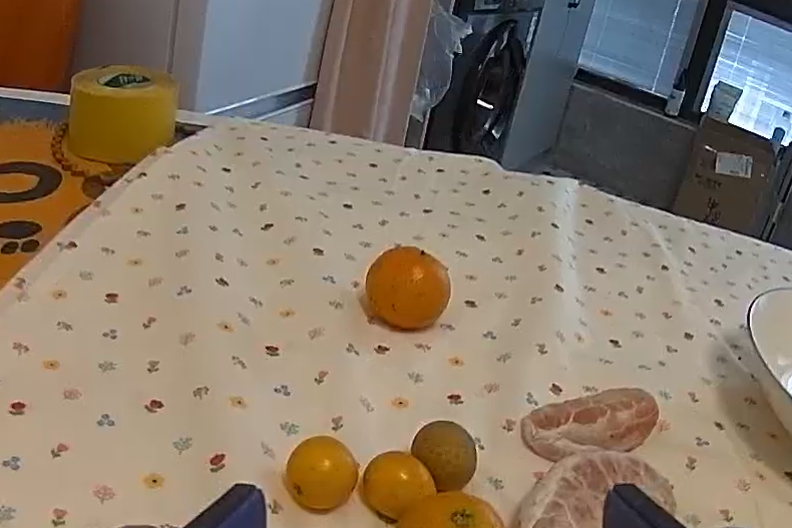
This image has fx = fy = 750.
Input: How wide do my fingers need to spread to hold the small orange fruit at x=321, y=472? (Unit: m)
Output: 0.025 meters
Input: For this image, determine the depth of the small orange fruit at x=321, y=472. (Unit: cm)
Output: 25.2 centimeters
